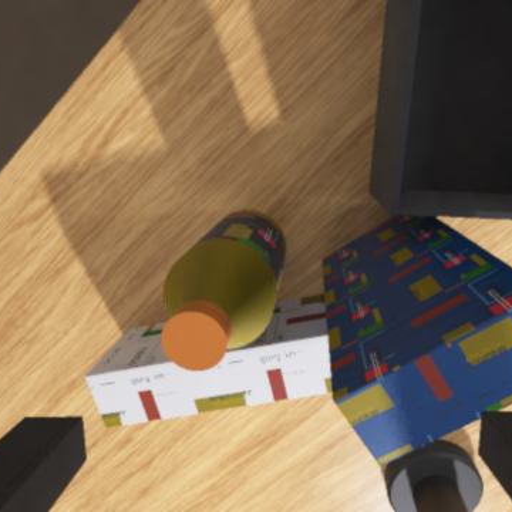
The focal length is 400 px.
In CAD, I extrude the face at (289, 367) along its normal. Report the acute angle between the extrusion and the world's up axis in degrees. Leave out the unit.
0

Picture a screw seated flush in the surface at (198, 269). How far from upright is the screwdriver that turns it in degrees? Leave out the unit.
60

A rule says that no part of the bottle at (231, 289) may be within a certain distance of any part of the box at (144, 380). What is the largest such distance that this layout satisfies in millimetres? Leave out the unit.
21

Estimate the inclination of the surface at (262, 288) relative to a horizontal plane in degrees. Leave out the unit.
61

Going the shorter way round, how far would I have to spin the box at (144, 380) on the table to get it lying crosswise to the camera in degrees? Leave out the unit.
14

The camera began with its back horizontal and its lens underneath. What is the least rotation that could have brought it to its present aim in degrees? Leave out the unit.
18

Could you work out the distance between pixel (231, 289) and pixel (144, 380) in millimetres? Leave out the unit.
136

